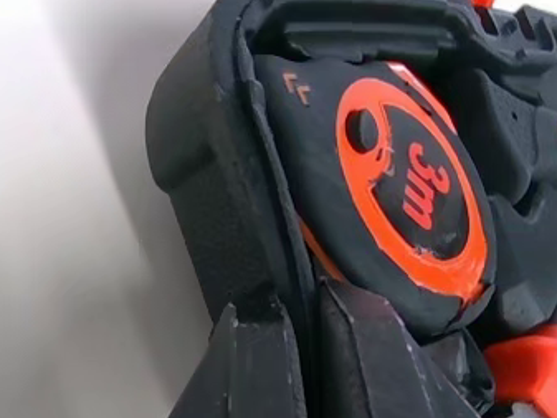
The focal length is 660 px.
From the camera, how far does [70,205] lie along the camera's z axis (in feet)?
0.369

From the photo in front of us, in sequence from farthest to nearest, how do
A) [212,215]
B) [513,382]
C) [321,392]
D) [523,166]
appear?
1. [523,166]
2. [513,382]
3. [212,215]
4. [321,392]

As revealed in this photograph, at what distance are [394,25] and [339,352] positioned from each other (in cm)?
9.6

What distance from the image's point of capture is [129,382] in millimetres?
105

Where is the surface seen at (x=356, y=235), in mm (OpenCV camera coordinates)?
(12, 4, 104)

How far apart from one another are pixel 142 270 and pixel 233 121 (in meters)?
0.032

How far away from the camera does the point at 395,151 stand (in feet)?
0.397

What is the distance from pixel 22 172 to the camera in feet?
0.363

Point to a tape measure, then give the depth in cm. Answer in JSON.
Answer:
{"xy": [409, 194], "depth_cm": 11.8}

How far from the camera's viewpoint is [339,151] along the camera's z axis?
0.110m

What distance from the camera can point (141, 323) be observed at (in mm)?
111

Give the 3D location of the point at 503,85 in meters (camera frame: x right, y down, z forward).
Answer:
(0.058, -0.032, 0.175)

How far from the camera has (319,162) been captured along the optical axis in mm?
106

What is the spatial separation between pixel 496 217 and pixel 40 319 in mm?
102

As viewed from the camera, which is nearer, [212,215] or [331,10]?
[212,215]

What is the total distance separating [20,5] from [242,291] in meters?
0.071

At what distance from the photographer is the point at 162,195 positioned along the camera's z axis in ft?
0.409

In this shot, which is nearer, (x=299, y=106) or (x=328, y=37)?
(x=299, y=106)
